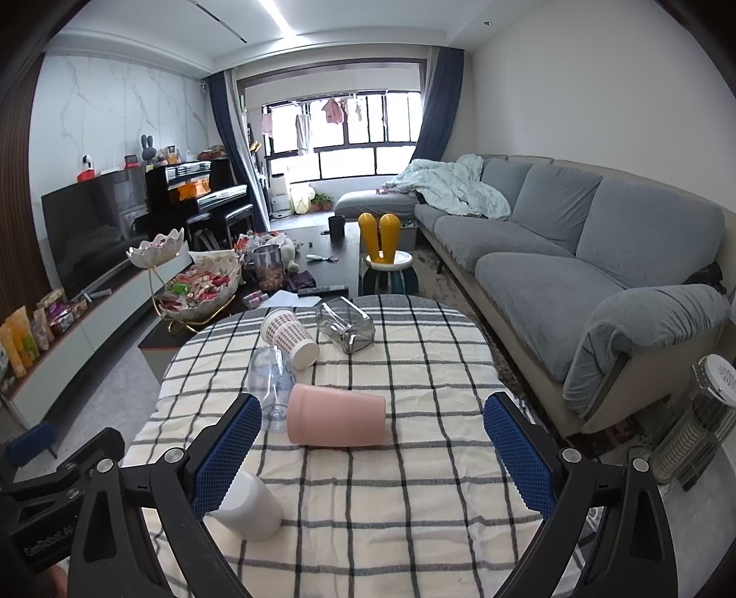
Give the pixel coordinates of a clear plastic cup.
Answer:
(272, 377)

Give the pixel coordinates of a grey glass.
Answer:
[345, 324]

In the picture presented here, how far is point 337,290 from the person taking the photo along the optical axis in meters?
0.861

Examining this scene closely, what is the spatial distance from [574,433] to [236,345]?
845mm

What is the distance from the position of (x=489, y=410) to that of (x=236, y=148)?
375.0 cm

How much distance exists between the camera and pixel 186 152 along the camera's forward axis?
7.580 feet

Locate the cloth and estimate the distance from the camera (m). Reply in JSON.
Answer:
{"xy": [414, 368], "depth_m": 0.432}

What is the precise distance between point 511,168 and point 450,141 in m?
1.383

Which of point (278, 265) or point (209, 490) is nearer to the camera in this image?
point (209, 490)

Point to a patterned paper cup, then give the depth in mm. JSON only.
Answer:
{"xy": [290, 338], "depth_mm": 425}

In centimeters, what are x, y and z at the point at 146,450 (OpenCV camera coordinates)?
(-32.9, 19.5, 27.9)

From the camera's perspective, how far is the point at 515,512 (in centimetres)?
21.8

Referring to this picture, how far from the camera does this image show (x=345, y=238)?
1.423 m

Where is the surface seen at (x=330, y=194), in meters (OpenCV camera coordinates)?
(-0.717, -2.088, 4.515)

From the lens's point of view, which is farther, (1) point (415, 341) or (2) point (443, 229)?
(2) point (443, 229)

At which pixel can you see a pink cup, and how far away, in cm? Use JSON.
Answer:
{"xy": [338, 416], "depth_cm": 28.9}

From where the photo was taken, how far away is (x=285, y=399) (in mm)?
312

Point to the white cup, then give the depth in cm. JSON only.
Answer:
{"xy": [251, 508], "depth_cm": 19.0}

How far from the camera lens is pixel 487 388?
381 millimetres

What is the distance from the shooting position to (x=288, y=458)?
300 millimetres

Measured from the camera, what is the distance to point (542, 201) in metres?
1.423

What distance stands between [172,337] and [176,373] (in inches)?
13.89

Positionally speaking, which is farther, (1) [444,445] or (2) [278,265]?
(2) [278,265]
